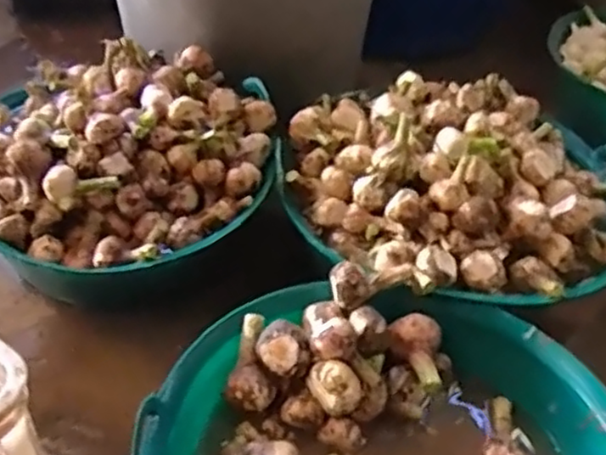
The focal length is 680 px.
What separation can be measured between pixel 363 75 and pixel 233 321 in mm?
1078

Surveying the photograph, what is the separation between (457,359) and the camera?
2.967 feet

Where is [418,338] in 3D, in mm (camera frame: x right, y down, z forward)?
(144, 139, 858)

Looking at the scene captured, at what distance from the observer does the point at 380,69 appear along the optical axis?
178.4cm

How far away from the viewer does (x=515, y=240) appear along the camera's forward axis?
0.986 meters

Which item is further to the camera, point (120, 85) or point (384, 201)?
point (120, 85)

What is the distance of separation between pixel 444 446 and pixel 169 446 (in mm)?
332

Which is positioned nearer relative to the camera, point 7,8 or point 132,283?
point 132,283

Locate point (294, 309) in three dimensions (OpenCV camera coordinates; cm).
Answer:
(-1.1, 10.7, 87.7)

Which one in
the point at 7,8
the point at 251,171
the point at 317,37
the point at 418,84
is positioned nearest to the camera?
the point at 251,171

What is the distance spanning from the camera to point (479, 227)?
3.145 ft

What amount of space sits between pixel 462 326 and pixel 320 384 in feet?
0.731

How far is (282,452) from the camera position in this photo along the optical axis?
0.787 meters

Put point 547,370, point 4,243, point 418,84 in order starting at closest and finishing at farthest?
point 547,370
point 4,243
point 418,84

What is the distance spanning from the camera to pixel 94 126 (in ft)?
3.285

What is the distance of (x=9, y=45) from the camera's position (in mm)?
1991

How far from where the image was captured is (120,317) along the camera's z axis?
105.4 cm

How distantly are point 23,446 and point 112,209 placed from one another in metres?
0.427

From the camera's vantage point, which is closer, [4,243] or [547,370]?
[547,370]

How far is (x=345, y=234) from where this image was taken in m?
1.000

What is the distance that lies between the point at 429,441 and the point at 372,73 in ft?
3.796

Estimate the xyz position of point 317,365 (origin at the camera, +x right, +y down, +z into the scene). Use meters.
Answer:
(0.017, 0.163, 0.795)

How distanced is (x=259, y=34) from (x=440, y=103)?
1.315ft
